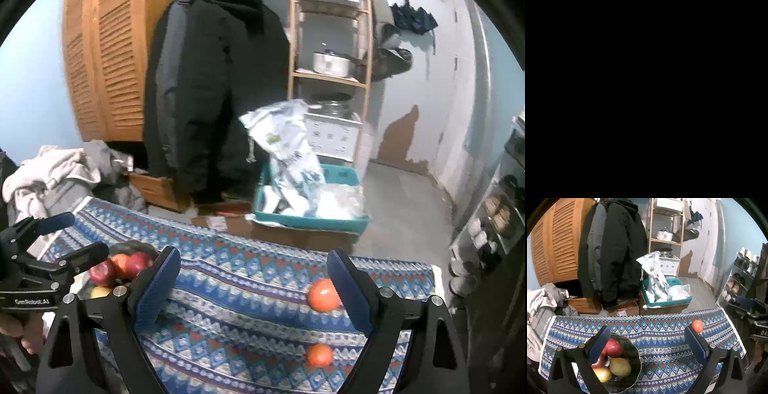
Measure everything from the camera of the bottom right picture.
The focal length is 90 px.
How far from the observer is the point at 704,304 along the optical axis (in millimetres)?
1159

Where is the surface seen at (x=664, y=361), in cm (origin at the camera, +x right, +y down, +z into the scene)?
(6.7, 23.2, 29.1)

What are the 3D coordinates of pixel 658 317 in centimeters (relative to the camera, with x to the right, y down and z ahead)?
(5.5, 8.7, 44.1)

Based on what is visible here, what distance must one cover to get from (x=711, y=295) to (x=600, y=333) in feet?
5.72

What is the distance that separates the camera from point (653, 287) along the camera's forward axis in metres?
0.64

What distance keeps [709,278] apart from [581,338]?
2113 mm

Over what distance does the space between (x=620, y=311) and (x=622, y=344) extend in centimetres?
45.2

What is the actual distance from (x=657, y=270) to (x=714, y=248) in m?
1.54

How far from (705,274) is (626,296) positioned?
1700mm

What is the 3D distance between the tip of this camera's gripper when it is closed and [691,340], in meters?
0.07

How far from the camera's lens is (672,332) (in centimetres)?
40.4

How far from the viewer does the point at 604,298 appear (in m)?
0.58

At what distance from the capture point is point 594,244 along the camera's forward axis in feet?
1.31

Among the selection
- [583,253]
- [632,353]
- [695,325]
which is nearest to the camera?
[632,353]

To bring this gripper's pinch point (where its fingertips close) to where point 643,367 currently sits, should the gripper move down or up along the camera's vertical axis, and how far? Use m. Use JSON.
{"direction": "down", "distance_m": 0.198}

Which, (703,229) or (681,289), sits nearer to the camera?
(681,289)

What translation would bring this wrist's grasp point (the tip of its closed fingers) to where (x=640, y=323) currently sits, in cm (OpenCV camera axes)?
(-2.8, 7.3, 27.5)

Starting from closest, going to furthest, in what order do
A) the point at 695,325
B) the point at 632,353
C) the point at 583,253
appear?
the point at 632,353
the point at 695,325
the point at 583,253

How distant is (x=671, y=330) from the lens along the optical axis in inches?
16.26

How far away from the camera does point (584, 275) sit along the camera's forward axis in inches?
19.91

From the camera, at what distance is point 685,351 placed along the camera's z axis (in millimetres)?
332

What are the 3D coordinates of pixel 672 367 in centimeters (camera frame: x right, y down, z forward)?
(9.6, 25.6, 27.1)

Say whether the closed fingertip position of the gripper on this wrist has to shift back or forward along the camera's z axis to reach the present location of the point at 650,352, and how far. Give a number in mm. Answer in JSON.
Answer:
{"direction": "forward", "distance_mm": 176}

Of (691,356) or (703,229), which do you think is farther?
(703,229)

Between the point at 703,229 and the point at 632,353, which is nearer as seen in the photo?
the point at 632,353

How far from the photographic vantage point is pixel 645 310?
64.5 centimetres

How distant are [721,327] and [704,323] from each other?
134 mm
